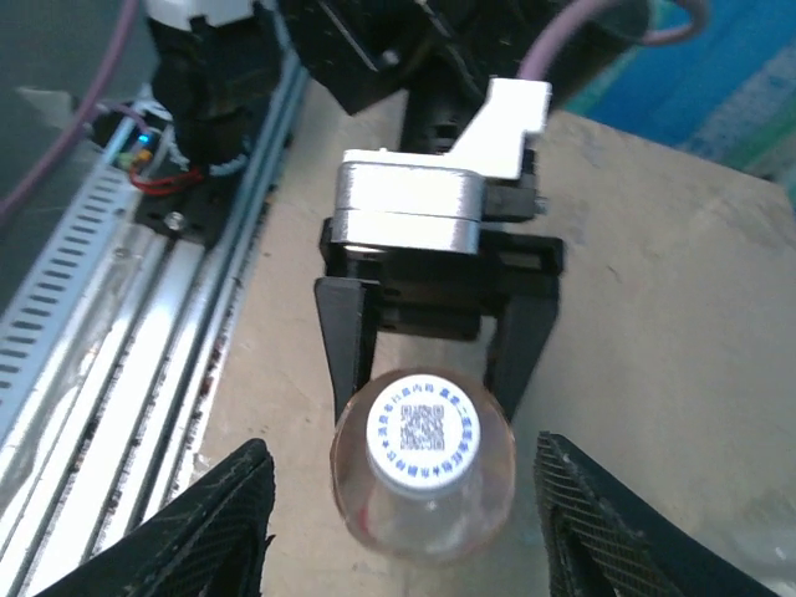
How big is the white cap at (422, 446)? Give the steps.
Physical span ≈ 3.0 cm
Opposite edges: (422, 374), (422, 496)
Span in pixels = 496 - 374 = 122 px
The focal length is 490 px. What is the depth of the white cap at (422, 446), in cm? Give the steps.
Distance from the camera = focal length · physical span / span in pixels = 490 · 3.0 / 122 = 12.0 cm
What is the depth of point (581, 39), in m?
0.173
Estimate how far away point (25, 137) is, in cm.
41.2
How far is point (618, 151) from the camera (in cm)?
65.5
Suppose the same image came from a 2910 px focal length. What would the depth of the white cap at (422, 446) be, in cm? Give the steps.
Distance from the camera = focal length · physical span / span in pixels = 2910 · 3.0 / 122 = 71.6 cm
